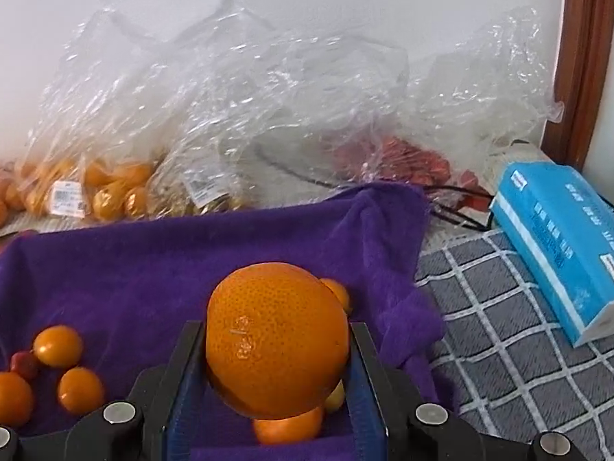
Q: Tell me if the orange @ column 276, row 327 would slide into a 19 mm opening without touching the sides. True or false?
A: false
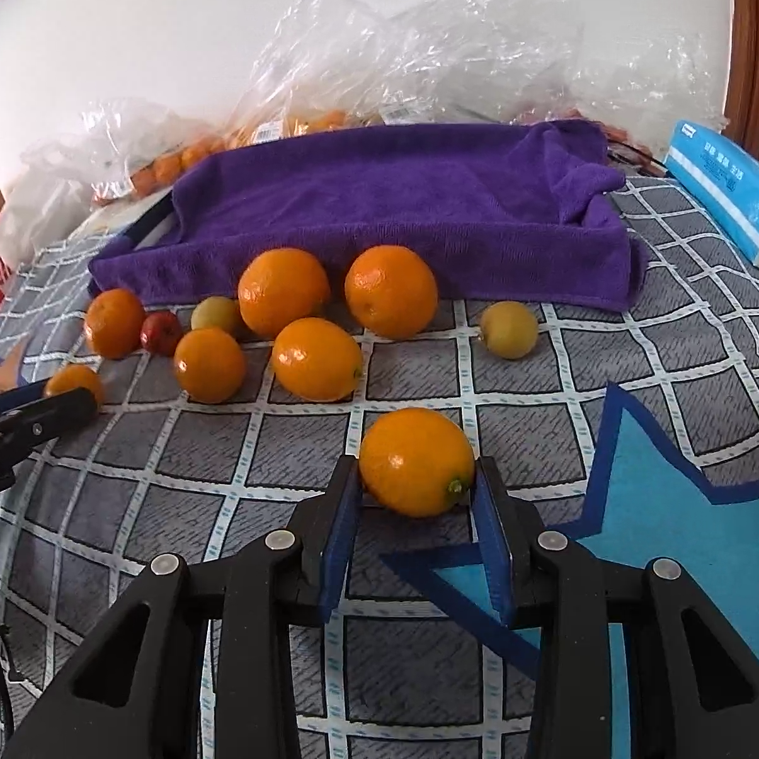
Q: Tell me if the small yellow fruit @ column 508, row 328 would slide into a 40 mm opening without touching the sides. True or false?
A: true
